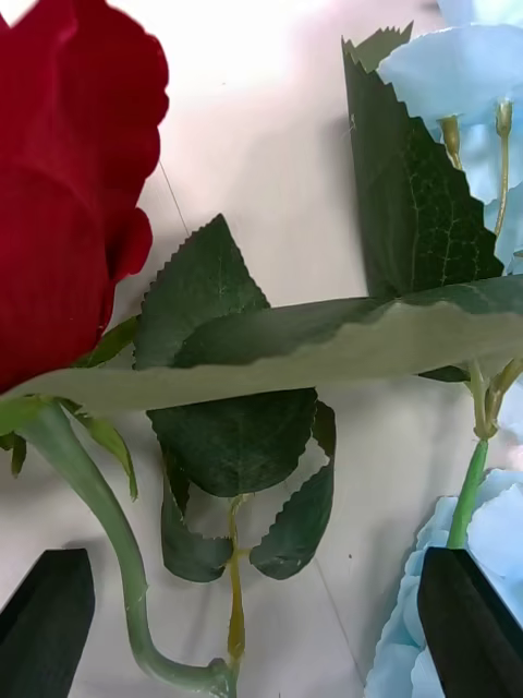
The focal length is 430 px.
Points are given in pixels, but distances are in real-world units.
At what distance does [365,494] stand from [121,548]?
8.7 centimetres

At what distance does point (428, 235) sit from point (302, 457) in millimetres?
75

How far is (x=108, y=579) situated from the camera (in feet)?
0.366

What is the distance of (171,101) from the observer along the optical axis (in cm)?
11.7

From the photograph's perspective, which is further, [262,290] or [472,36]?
[262,290]

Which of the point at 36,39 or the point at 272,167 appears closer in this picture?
the point at 36,39

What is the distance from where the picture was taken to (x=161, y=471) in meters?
0.117

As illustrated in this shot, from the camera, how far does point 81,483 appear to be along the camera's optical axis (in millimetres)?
81

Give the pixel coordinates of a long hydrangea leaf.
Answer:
(328, 349)

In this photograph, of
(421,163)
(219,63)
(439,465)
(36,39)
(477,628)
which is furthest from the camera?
(439,465)

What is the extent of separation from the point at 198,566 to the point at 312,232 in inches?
3.99

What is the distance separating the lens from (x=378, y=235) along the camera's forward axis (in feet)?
0.426

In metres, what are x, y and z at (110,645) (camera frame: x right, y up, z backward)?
(-0.039, -0.078, -0.112)

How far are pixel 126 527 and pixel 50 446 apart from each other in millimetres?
25

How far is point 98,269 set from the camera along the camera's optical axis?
0.212 ft

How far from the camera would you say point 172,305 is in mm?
105

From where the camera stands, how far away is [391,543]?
5.90 inches

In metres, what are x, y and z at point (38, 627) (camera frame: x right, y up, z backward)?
(-0.043, -0.055, -0.083)
